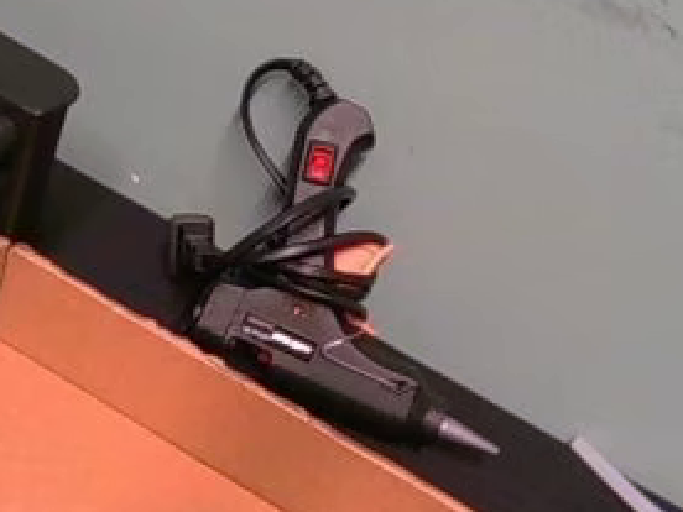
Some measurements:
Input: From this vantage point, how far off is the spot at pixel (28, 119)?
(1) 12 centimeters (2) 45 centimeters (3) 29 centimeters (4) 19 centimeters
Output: 3
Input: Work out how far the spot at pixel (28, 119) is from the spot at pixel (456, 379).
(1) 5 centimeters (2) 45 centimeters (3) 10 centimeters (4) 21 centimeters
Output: 4
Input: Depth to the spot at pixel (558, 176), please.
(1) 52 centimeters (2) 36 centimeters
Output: 2
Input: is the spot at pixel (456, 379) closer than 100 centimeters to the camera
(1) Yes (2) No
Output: 1
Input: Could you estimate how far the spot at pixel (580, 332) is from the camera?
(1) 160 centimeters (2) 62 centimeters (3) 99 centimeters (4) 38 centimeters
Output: 4
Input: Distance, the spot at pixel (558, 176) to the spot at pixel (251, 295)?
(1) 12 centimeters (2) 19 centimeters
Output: 1
